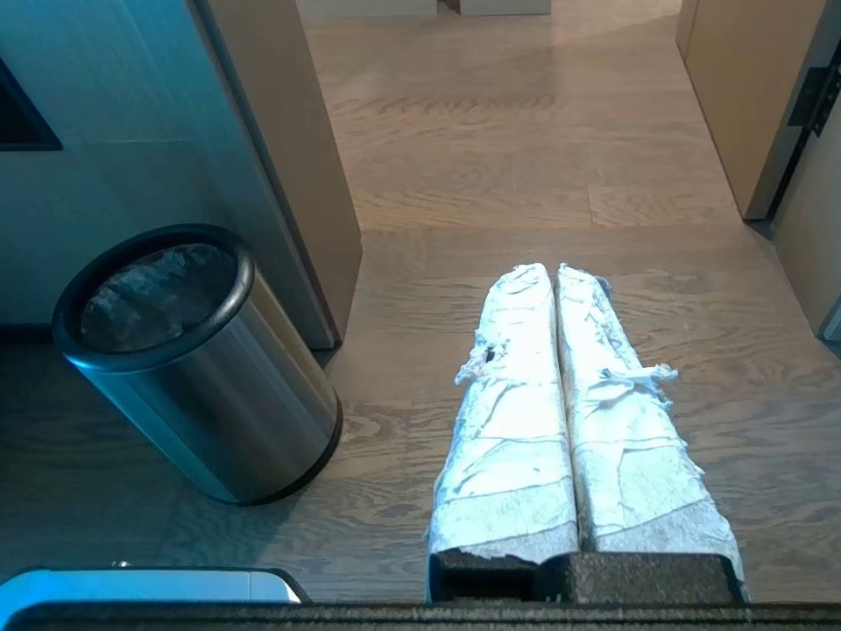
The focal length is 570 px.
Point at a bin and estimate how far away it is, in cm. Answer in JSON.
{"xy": [224, 432], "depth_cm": 66.0}
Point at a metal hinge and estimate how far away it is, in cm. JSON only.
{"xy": [824, 80], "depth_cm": 90.1}
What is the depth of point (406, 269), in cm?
108.7
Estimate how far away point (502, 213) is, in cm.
118.0
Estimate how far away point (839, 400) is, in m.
0.86
